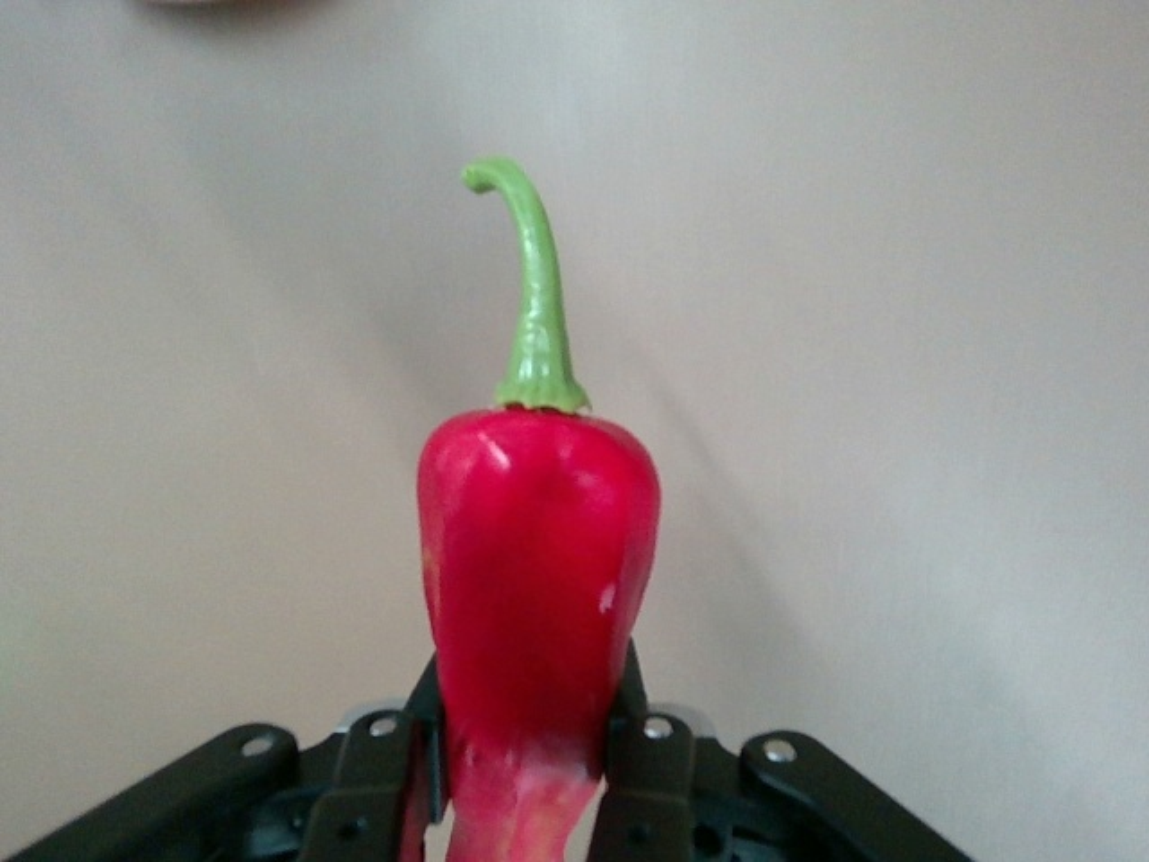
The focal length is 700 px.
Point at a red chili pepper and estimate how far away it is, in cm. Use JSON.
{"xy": [535, 489], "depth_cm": 10.8}
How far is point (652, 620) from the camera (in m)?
0.314
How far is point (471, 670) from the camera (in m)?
0.118
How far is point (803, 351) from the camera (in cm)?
28.5
